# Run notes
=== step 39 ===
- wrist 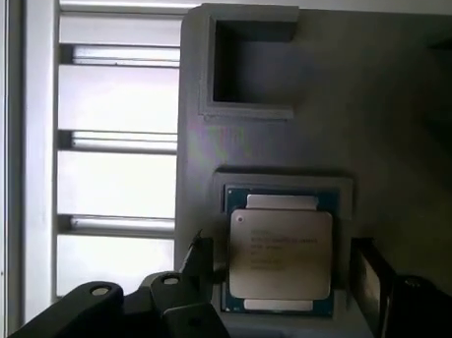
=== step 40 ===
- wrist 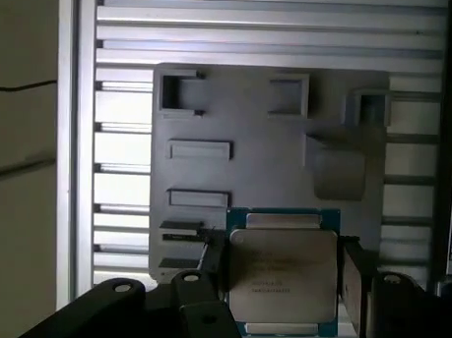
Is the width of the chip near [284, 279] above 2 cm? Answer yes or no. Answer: yes
